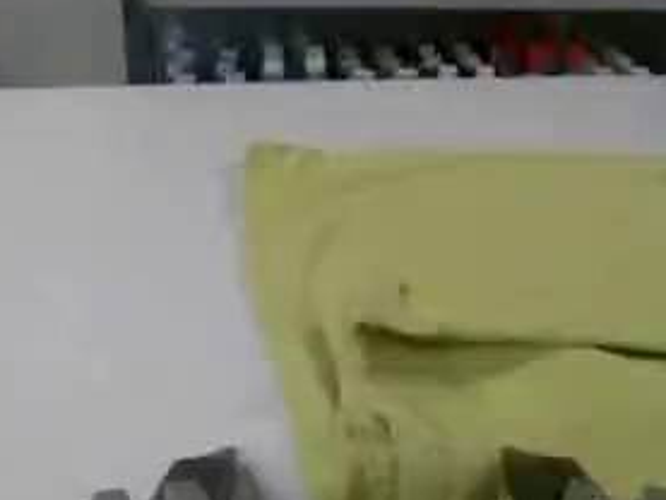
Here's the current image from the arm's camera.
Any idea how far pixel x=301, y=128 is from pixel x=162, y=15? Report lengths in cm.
That's roughly 104.5 cm.
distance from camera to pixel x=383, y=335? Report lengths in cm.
I'd say 29.1 cm.
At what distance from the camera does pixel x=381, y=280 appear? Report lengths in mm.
Looks like 317 mm.
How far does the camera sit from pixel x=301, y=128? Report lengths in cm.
Somewhere near 48.1 cm.
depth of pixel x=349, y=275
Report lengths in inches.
12.8 in from the camera.
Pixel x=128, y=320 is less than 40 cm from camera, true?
Yep
